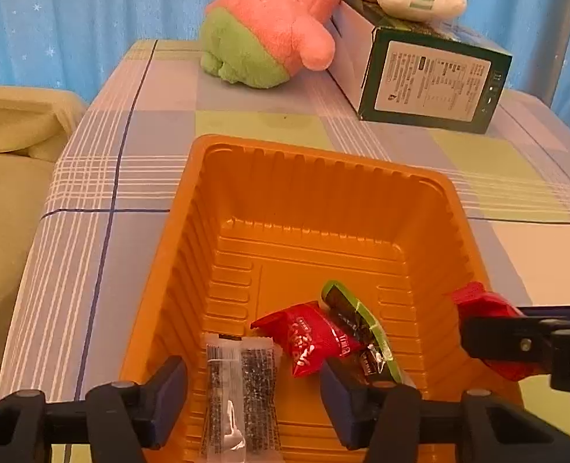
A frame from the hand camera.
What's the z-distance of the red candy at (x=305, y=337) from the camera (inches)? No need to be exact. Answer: About 10 inches.
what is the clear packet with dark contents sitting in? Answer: It's in the orange plastic tray, along with a red wrapper and a green-edged one.
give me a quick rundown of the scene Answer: An orange plastic tray sits on a checked tablecloth with a few small packets inside, and black gripper parts show along the bottom and right edges. Another red wrapped item is by the gripper on the right. Behind the tray are a pink and green plush and a dark green box, with a blue curtain at the back.
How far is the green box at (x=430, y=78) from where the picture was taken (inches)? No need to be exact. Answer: 20 inches, roughly.
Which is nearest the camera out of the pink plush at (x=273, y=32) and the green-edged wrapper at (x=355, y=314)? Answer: The green-edged wrapper.
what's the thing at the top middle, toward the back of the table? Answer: It's a pink and green plush toy.
